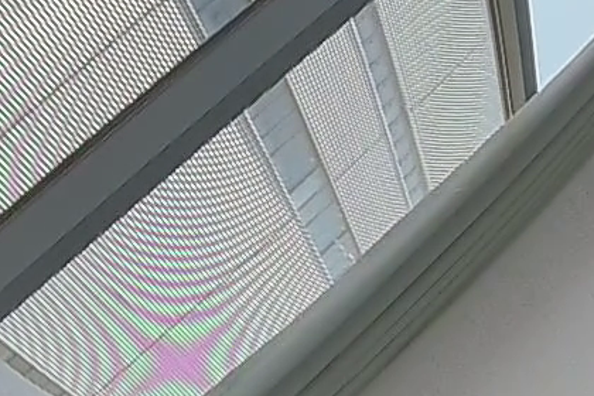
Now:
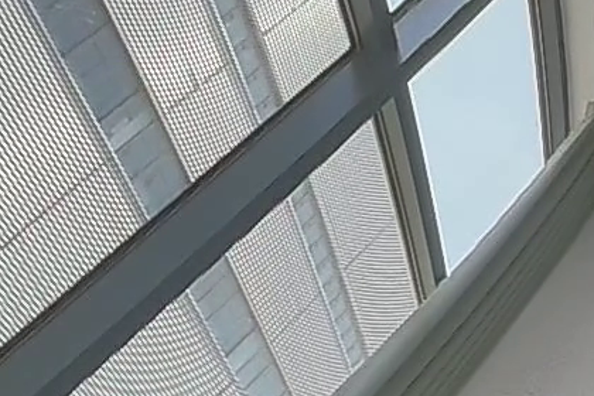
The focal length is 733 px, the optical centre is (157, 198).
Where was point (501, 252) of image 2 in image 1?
[585, 80]
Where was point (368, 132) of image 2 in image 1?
out of view
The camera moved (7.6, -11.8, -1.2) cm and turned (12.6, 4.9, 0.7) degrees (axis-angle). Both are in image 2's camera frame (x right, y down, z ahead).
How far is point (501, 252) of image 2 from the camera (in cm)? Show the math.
Same point in image 1: (585, 80)
Lens distortion: too large to triangulate
Depth by eye ≈ 219.0 cm
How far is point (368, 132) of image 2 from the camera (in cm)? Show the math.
Same point in image 1: out of view, so can't triangulate
Depth by eye ≈ 192.8 cm
